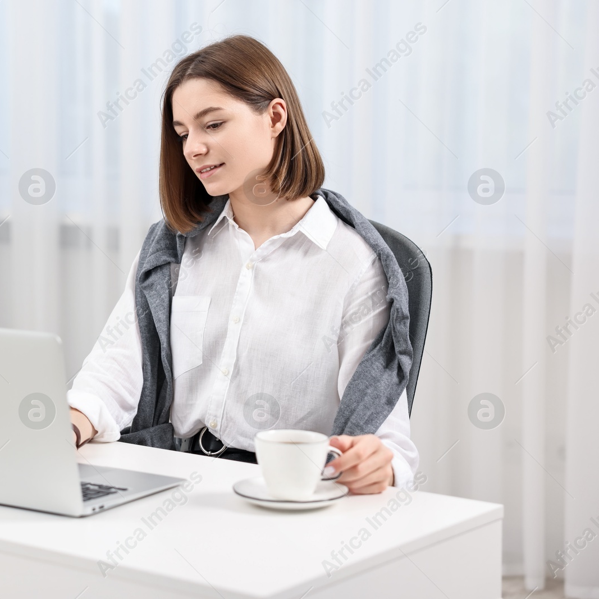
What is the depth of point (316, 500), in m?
2.77
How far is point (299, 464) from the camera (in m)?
2.74
